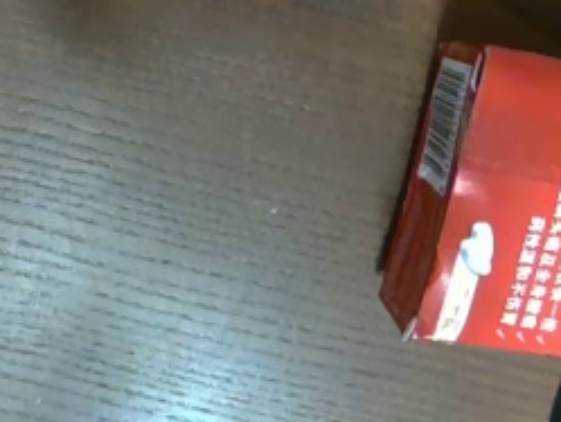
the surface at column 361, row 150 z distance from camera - 7.8in.
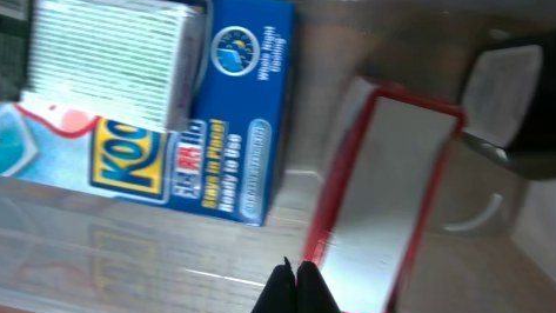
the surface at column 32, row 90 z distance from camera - 6.1in.
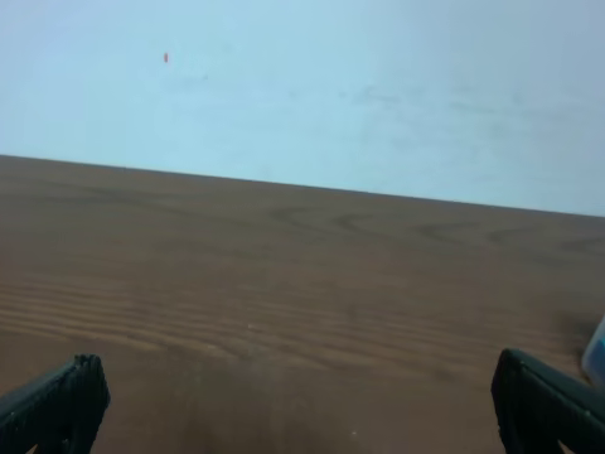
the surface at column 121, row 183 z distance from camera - 22.9in.
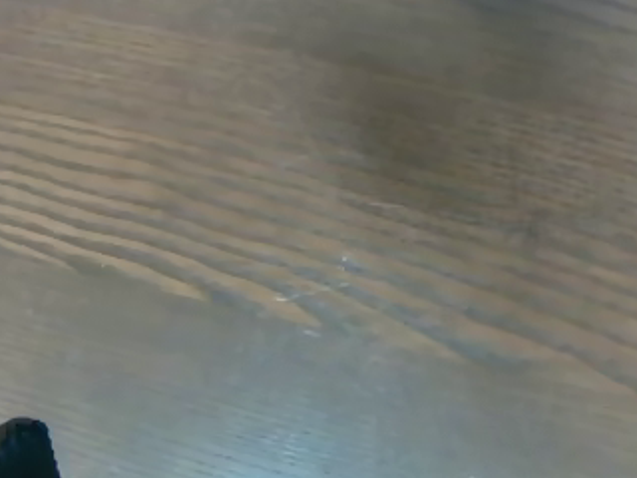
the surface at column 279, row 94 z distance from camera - 14.1in.
